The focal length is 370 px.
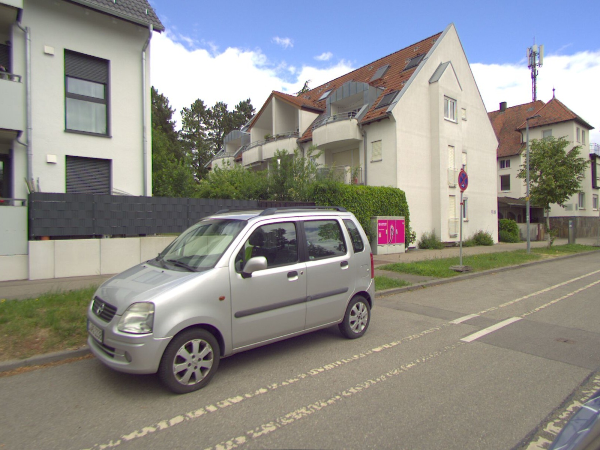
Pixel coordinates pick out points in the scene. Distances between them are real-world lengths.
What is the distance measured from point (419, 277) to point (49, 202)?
916 cm

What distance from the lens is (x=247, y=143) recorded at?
89.3 ft

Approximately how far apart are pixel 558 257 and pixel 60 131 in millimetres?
18579

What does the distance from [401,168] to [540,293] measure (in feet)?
36.9

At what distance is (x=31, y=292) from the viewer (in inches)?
267

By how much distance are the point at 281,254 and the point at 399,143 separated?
1517 cm

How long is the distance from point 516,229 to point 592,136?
19.7 metres

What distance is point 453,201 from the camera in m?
20.8

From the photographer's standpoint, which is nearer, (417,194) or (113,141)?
(113,141)

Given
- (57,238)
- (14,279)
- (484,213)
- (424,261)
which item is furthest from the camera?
(484,213)

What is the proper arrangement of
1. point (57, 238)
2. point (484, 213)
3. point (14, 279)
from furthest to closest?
1. point (484, 213)
2. point (57, 238)
3. point (14, 279)

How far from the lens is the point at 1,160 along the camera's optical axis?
9849mm

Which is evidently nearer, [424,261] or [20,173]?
[20,173]

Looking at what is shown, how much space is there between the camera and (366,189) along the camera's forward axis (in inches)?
620

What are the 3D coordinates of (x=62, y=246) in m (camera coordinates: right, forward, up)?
(-5.79, 8.98, -0.50)

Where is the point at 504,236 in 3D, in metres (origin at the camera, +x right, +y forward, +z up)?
(14.83, 27.18, -0.81)

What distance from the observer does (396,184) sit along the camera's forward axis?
726 inches

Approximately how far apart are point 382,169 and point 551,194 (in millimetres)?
8615

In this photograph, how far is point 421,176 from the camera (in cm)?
1962

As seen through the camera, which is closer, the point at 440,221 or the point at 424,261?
the point at 424,261

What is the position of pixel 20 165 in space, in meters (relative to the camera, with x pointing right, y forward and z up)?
(-7.10, 9.35, 1.45)

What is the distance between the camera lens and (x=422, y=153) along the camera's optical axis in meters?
19.6

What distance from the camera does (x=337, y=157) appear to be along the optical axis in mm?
22252
